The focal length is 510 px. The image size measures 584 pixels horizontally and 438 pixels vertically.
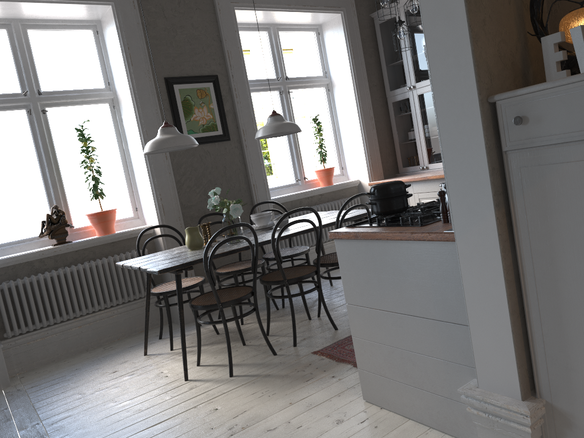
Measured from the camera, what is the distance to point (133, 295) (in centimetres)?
439

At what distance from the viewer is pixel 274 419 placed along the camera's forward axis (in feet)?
8.05

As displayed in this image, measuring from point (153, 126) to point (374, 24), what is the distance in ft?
9.71

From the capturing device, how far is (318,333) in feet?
11.8

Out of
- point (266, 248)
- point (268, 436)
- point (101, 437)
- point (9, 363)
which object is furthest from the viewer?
point (266, 248)

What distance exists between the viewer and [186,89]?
14.9 feet

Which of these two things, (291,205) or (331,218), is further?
(291,205)

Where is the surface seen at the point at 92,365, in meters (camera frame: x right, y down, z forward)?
(-1.66, 1.10, 3.78)

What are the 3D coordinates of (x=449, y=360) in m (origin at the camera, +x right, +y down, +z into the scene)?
(0.53, 0.55, 1.97)

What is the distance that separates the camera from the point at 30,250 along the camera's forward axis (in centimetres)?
409

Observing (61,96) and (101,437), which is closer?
(101,437)

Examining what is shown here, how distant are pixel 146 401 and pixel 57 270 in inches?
66.0

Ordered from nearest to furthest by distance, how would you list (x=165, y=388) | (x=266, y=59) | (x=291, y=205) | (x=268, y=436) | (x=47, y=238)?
(x=268, y=436) → (x=165, y=388) → (x=47, y=238) → (x=291, y=205) → (x=266, y=59)

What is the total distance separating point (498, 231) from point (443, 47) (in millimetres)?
616

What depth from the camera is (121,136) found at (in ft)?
15.0

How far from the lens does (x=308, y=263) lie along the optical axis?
14.8 ft

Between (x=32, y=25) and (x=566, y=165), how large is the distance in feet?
14.3

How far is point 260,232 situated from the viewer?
398 cm

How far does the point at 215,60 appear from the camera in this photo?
15.5 feet

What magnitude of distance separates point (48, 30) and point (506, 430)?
452 centimetres

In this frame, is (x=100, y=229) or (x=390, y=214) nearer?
(x=390, y=214)

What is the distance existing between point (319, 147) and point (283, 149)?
4.11 m

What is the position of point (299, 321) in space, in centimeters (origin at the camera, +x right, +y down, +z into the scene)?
(-11, 80, 391)
